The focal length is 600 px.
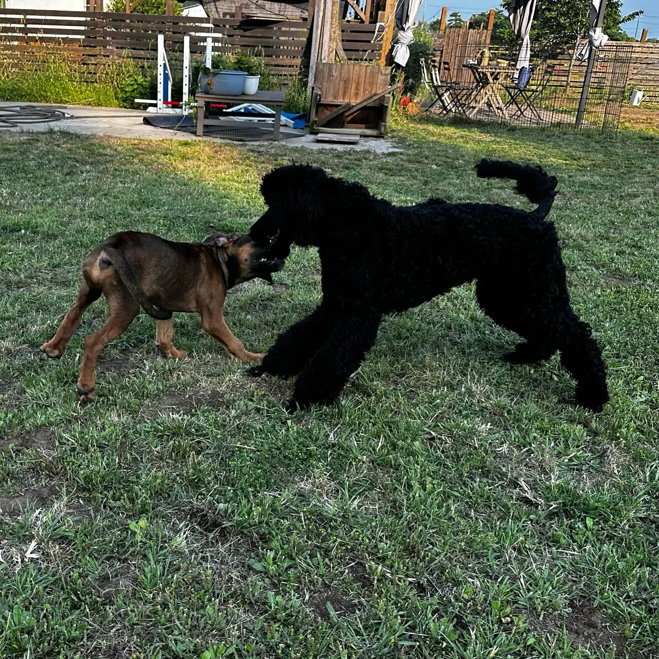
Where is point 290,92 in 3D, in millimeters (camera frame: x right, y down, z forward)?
(-919, -5564, 14133)

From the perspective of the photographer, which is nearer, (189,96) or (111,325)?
(111,325)

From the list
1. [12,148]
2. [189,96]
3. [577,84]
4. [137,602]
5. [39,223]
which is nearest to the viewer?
[137,602]

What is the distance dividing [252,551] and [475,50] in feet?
70.0

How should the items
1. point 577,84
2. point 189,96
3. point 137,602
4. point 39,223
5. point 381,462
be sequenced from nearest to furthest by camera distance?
point 137,602
point 381,462
point 39,223
point 189,96
point 577,84

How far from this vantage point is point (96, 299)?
3420 millimetres

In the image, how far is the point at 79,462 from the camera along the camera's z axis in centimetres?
259

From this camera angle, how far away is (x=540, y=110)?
17.9 m

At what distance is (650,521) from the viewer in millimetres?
2480

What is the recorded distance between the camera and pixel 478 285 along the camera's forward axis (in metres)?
3.66

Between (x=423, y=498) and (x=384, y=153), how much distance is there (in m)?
9.10

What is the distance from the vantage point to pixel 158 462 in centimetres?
266

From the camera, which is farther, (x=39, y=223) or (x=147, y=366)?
(x=39, y=223)

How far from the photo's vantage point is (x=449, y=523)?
2.35 metres

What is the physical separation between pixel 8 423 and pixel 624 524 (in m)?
2.77

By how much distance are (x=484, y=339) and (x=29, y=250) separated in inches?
152

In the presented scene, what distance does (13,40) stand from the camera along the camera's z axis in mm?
15805

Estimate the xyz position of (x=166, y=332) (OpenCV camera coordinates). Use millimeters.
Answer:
(-980, 15, 3625)

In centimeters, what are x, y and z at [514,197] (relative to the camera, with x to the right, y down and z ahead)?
(248, -177, 806)

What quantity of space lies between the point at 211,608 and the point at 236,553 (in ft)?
0.99

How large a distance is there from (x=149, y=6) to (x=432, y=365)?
2440cm

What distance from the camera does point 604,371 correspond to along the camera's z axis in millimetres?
3316

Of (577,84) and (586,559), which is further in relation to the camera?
(577,84)
